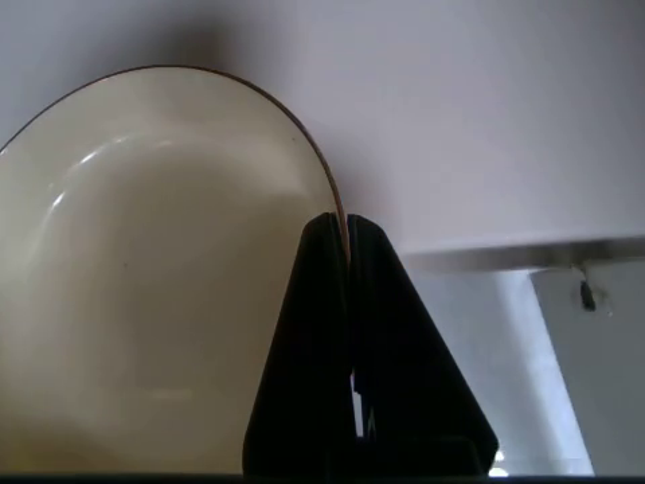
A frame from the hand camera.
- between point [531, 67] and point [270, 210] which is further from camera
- Point [531, 67].
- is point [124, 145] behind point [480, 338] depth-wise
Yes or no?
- No.
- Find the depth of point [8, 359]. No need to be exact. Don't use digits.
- Fourteen centimetres.
